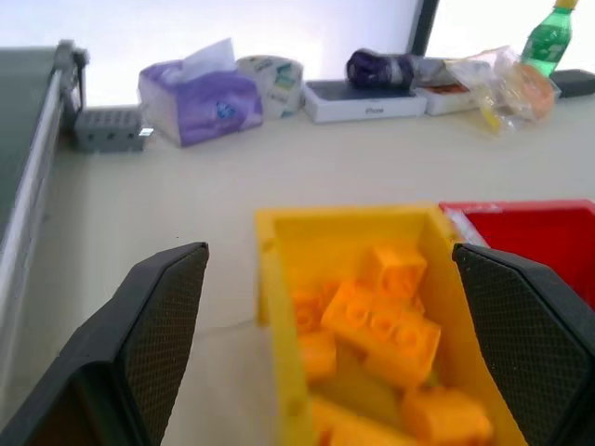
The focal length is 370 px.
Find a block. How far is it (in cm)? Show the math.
Location: (317, 346)
Edge pixels: (314, 332), (324, 378)
Size in the image = √((324 − 314)² + (378 − 332)²) = 47 px
Physical size ≈ 2.6 cm
Distance = focal length × physical size / size in the image = 370 × 2.6 / 47 = 20.5 cm
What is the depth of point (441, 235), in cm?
21.8
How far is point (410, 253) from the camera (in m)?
0.237
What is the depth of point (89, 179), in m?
0.360
